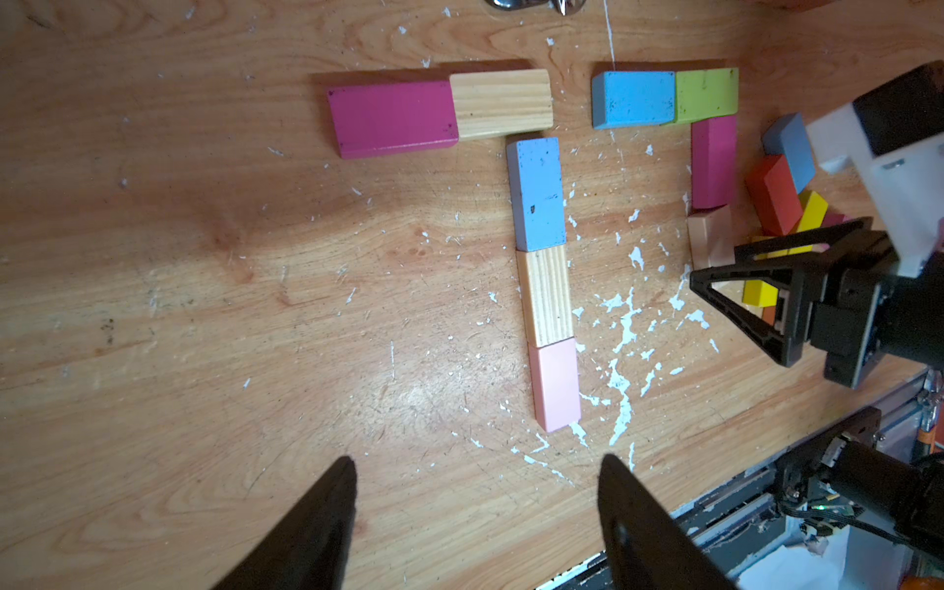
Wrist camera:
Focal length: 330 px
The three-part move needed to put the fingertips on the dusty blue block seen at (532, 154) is 3.2 cm to the right, 6.5 cm up and 14.1 cm forward.
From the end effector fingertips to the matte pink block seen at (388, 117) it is 15.1 cm.
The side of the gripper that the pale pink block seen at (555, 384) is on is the right.
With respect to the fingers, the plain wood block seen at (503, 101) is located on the right.
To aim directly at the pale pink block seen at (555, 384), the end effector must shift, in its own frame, down.
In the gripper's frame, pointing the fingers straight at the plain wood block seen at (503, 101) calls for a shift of 1.4 cm to the right and 9.0 cm up.
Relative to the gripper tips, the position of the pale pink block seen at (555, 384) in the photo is higher.
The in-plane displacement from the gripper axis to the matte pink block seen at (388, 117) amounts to 4.3 cm to the left and 8.4 cm up.
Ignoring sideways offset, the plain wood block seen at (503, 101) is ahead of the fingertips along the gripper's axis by 14.2 cm.
